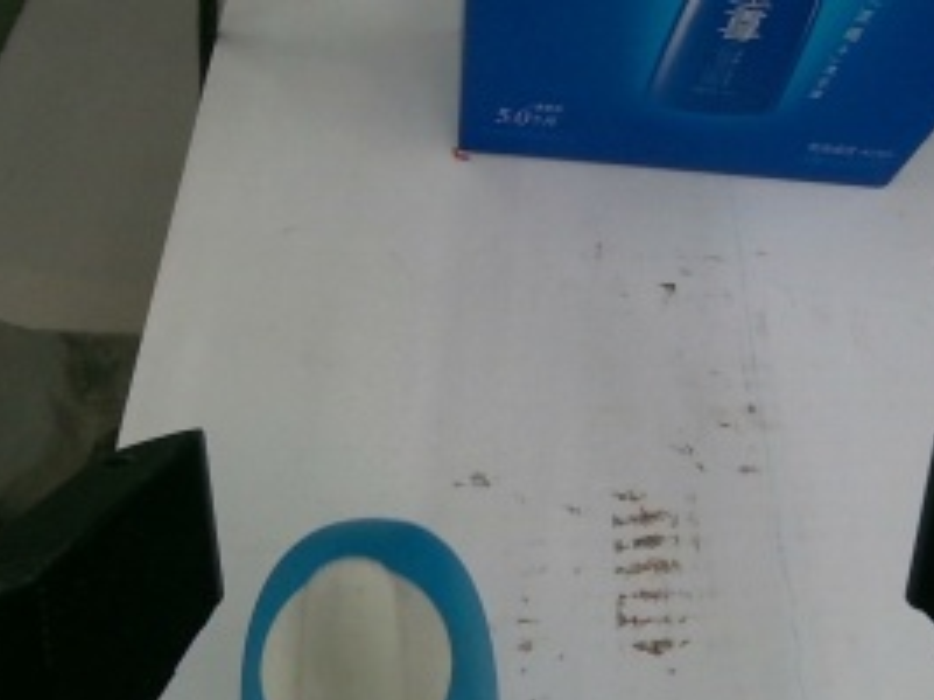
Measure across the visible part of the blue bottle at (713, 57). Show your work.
Actual span ≈ 6.4 cm
Edge pixels: (662, 57), (799, 57)
Span in the image = 799 - 662 = 137 px
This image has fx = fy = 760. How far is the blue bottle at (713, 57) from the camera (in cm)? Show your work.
Depth = focal length × actual span / span in the image = 760 × 6.4 / 137 = 35.5 cm
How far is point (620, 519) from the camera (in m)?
0.34
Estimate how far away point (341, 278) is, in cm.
38.2
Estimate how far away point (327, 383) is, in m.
0.36
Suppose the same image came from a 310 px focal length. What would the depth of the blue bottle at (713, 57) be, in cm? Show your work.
Depth = focal length × actual span / span in the image = 310 × 6.4 / 137 = 14.5 cm
